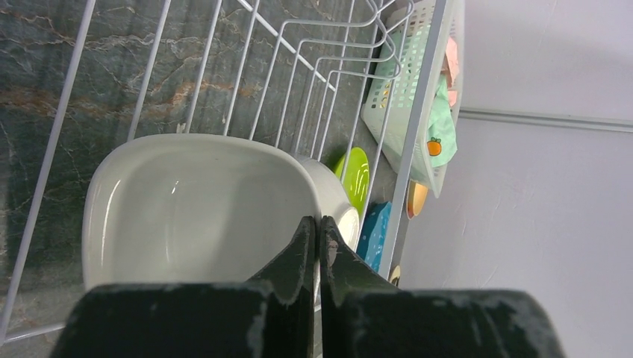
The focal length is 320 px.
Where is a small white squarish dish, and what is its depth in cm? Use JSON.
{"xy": [201, 199], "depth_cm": 17.2}
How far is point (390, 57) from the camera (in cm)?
42.9
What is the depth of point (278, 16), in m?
0.276
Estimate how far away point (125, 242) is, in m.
0.159
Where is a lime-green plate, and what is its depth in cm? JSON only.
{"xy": [357, 174], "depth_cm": 48.2}
